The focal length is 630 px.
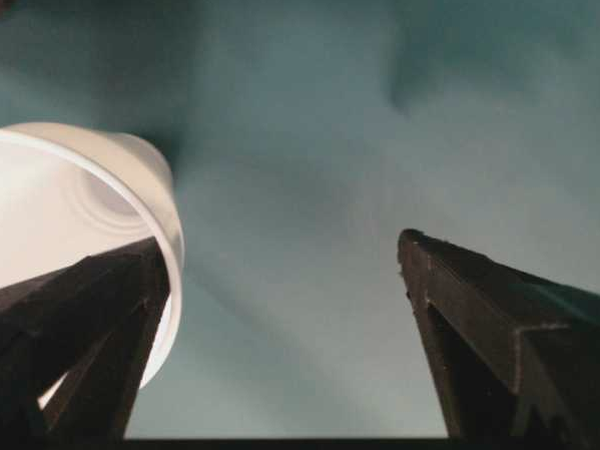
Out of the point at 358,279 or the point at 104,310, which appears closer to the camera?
the point at 104,310

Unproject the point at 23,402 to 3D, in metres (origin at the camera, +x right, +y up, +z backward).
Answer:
(-0.030, -0.019, -0.067)

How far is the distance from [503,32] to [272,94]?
72mm

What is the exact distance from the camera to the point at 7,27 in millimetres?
204

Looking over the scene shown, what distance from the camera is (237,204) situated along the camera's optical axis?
8.49 inches

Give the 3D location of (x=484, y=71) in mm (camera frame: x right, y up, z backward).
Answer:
(55, 46, -187)

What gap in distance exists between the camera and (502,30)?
182mm

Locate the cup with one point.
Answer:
(74, 203)

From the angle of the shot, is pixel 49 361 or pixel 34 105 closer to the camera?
pixel 49 361

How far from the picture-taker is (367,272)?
22.0 cm

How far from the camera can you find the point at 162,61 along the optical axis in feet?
0.665

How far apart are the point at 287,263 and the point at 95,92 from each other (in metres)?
0.087

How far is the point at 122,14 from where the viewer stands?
0.198m

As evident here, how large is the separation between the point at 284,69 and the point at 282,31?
0.45 inches

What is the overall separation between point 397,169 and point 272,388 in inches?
3.98

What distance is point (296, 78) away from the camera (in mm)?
199

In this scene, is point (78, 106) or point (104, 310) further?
point (78, 106)

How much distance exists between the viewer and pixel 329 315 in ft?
0.748
